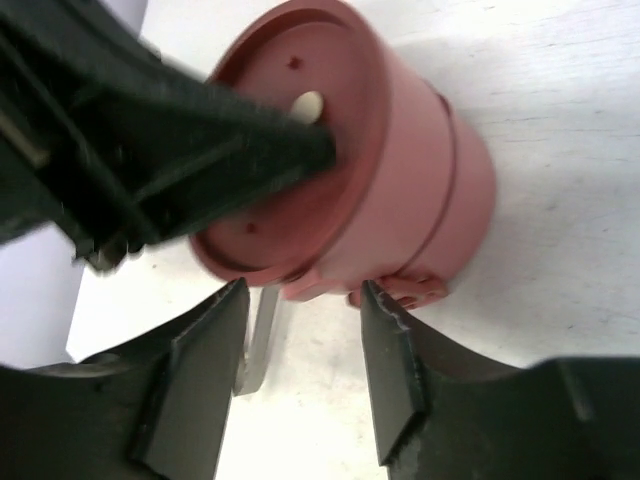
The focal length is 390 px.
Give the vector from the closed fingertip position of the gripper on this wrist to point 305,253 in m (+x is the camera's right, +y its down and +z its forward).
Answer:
(0.000, -0.013, 0.010)

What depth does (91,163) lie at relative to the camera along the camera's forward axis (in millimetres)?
142

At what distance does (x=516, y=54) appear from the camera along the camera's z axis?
255 mm

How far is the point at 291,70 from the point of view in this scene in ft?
0.648

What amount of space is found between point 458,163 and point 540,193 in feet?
0.236

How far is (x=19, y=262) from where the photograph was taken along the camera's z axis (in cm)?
66.3

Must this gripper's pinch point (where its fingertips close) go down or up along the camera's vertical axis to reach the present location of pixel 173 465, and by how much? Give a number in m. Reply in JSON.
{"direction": "down", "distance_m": 0.029}

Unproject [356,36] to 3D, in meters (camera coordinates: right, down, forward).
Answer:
(0.015, -0.090, 0.166)

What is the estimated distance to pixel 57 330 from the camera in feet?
2.380

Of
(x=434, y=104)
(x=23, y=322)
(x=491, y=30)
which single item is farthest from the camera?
(x=23, y=322)

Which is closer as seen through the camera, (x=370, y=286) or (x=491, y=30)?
(x=370, y=286)

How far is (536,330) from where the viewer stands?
8.78 inches

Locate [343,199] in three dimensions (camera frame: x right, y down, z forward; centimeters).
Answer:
(0.9, -1.8, 15.6)

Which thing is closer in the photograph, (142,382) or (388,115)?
(142,382)

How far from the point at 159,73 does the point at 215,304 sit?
0.093 meters

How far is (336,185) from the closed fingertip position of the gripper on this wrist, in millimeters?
47

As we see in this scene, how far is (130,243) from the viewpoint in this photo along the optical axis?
6.33 inches

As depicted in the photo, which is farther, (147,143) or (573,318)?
(573,318)

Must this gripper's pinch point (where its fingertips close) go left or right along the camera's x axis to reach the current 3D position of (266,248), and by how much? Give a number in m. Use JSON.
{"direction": "left", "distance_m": 0.019}

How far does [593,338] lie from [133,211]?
0.233 meters

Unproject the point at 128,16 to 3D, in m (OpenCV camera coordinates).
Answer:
(-0.357, -0.426, 0.719)

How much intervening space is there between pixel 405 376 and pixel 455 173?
14.0 cm

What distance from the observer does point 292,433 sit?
1.078ft

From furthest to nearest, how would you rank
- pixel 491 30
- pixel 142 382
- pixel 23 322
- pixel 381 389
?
pixel 23 322 > pixel 491 30 > pixel 381 389 > pixel 142 382

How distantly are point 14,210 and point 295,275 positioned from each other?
0.389ft

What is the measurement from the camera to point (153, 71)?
145 millimetres

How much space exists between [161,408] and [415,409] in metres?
0.047
